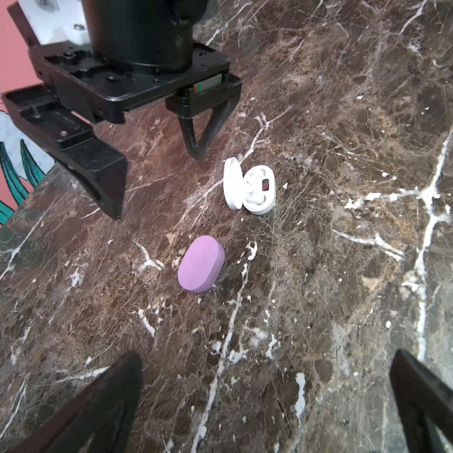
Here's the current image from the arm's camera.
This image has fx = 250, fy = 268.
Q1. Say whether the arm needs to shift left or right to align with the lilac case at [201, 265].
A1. Left

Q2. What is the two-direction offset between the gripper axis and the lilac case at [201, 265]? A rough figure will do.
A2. Left: 6 cm and down: 8 cm

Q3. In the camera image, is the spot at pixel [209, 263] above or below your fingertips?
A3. Above

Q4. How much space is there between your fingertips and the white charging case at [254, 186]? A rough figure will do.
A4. Approximately 23 cm

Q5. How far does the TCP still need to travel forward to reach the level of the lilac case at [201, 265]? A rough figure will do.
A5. Approximately 16 cm

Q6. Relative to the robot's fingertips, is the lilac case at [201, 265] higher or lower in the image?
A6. Higher

